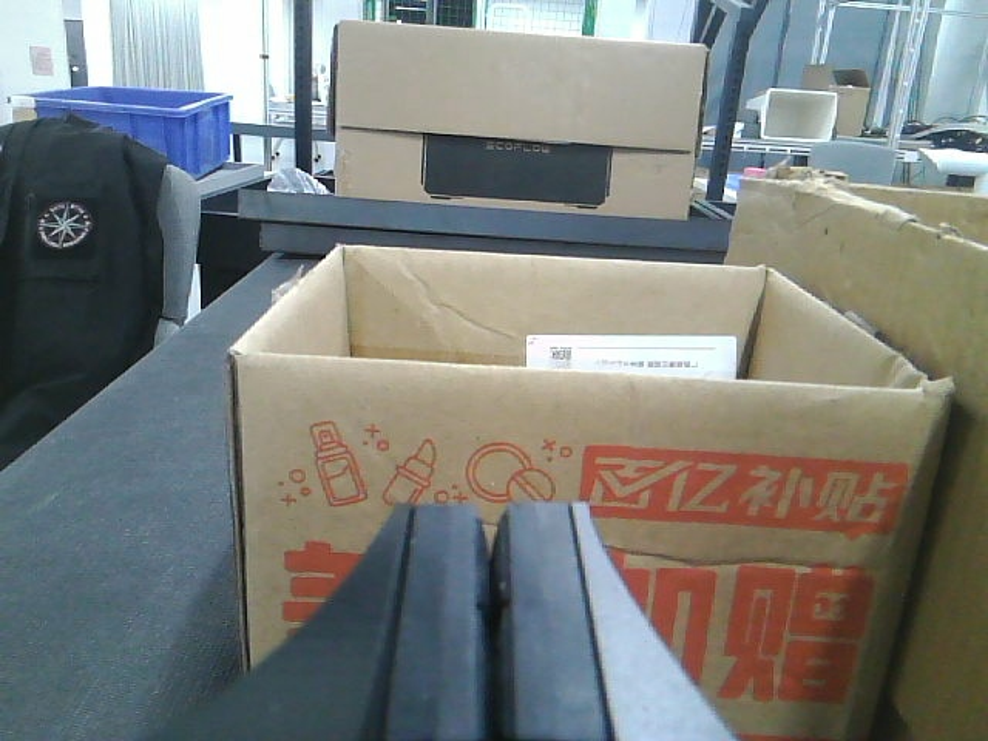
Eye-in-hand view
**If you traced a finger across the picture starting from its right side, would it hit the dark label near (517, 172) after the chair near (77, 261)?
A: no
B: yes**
A

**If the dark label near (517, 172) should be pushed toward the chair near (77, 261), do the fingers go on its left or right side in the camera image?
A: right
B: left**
A

